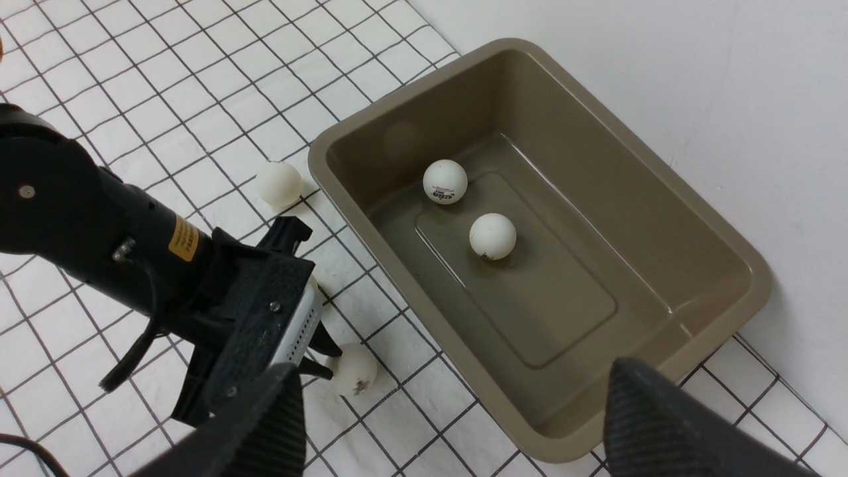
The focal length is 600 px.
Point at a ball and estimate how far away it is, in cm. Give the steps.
Position in the image: (446, 179)
Edge pixels: (445, 159), (445, 204)
Size in pixels = 204 - 159 = 45 px
Actual size ~ 3.9 cm
Depth = focal length * actual size / size in pixels = 600 * 3.9 / 45 = 52.0 cm
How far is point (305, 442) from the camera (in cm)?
11.4
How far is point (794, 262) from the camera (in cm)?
42.7
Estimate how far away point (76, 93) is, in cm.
60.4
